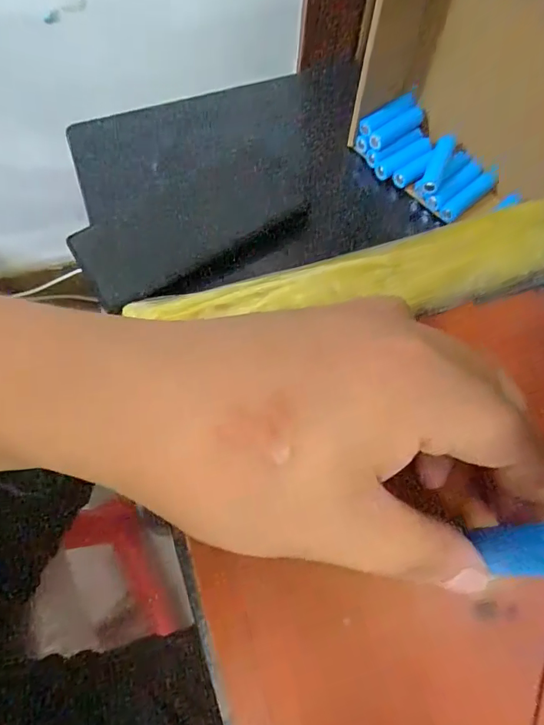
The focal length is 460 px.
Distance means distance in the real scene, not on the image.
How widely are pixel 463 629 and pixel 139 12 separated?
2.343 feet

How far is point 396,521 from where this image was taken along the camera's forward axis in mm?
123

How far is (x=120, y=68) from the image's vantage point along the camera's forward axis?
72.7 cm

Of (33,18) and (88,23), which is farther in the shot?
(88,23)

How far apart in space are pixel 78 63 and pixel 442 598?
2.677 ft

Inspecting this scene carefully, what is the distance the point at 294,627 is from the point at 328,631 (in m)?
0.012

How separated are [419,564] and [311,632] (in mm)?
55

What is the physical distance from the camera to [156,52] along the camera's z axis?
678mm

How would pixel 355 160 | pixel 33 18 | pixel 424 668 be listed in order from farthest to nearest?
pixel 33 18 > pixel 355 160 > pixel 424 668

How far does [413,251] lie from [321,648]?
0.522 ft

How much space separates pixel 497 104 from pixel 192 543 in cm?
35.2

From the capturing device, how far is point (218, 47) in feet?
2.527

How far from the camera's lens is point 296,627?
0.157 meters

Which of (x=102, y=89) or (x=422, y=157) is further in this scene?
(x=102, y=89)

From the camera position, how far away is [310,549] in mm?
127

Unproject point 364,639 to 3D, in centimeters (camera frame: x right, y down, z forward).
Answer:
(3.1, 9.4, 15.5)

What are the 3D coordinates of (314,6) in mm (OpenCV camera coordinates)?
(53, -445, 574)

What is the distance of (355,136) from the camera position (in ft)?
1.227

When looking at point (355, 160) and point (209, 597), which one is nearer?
point (209, 597)

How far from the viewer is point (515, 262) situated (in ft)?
0.656

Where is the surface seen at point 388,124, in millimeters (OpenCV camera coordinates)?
(89, -183, 353)

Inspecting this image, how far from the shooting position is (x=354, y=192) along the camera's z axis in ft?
1.342

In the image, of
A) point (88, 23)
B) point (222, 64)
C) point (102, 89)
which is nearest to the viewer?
point (88, 23)
